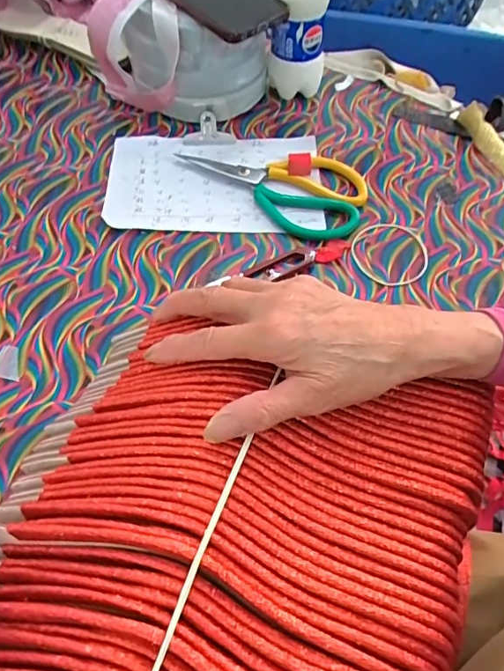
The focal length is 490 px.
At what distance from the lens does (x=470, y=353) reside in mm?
287

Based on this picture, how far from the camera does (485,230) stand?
47.5cm

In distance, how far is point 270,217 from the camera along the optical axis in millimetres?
480

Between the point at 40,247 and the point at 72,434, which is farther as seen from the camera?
the point at 40,247

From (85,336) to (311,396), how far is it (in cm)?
21.9

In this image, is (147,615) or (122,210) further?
(122,210)

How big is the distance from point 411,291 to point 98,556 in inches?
12.70

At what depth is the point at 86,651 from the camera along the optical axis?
0.768 ft

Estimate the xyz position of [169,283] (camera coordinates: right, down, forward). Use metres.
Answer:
(-0.072, -0.046, 0.438)

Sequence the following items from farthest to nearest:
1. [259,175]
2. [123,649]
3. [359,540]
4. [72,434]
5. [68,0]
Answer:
[68,0] > [259,175] > [72,434] > [359,540] > [123,649]

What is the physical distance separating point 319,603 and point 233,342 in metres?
0.15

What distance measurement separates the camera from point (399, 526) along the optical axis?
27.6cm

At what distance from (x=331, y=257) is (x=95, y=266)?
21.2cm

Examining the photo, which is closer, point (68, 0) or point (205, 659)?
point (205, 659)

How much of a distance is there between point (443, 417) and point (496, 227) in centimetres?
26.0

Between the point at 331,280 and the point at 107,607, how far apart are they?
306 millimetres

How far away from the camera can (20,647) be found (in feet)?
0.79

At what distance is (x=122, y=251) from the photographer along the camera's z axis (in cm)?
45.5

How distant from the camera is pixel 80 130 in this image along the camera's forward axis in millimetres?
541

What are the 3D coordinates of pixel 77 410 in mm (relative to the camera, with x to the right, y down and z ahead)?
(-110, 48, 322)

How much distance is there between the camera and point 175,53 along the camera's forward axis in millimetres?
496

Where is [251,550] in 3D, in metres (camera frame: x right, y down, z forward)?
(0.000, 0.114, 0.262)

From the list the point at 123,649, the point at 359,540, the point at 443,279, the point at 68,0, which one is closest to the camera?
the point at 123,649
